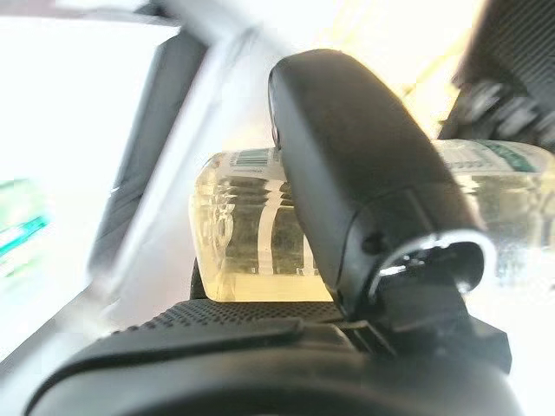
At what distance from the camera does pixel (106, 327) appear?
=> 72.2 centimetres
